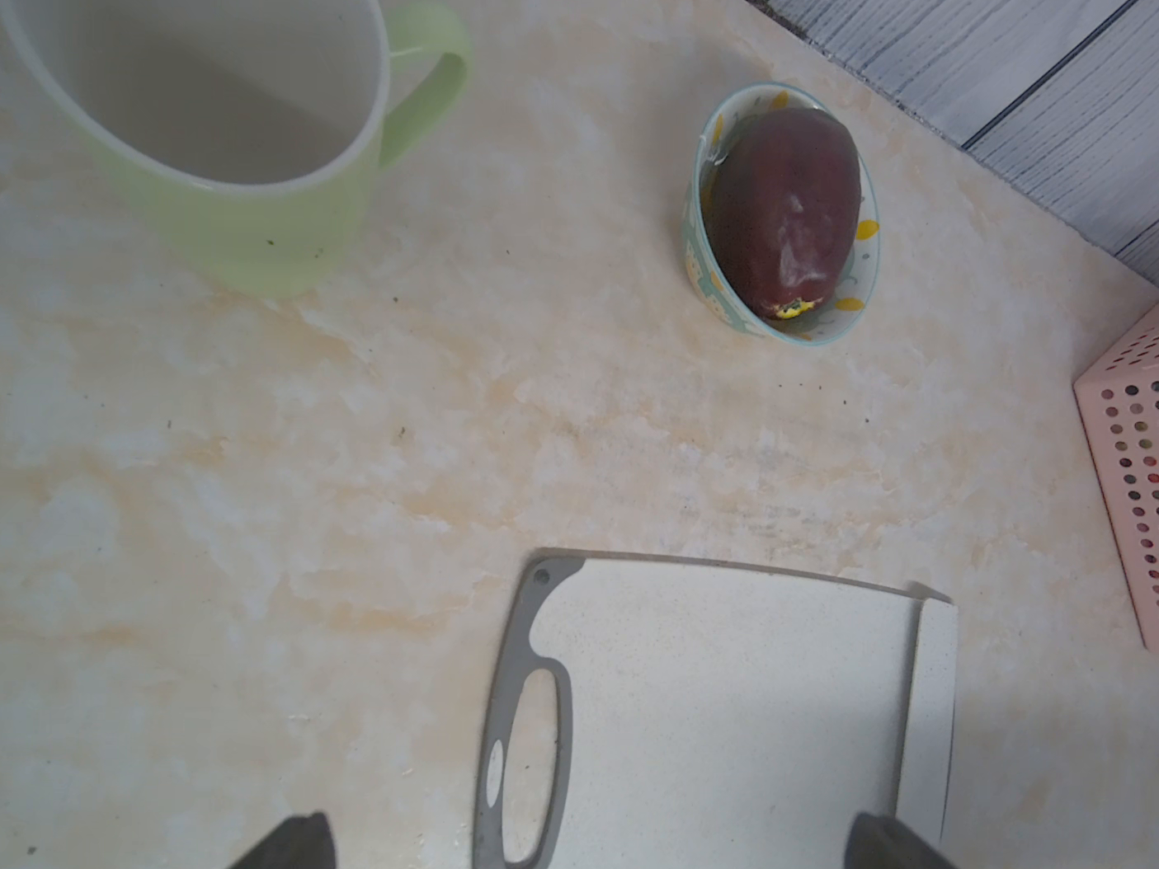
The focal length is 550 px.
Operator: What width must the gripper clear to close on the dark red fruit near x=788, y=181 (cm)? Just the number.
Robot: 7.2
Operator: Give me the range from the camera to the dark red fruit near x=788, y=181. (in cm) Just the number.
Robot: 25.2
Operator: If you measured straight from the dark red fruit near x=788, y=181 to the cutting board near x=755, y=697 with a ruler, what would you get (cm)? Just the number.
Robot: 25.7
